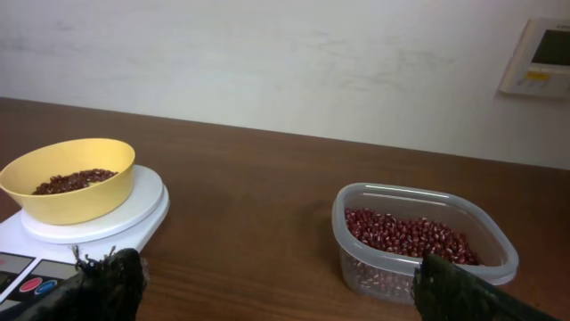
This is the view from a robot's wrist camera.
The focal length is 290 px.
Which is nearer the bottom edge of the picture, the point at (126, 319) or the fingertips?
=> The point at (126, 319)
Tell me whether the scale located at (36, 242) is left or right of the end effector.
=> left
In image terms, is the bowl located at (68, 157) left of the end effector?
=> Yes
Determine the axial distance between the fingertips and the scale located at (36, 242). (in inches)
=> 6.0
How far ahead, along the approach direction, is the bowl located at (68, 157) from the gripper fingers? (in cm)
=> 24.0
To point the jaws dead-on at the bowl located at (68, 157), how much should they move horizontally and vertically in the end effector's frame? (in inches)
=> left: 10.2; down: 2.7
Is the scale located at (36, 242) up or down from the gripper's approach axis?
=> down
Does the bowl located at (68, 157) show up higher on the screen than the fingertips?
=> Yes
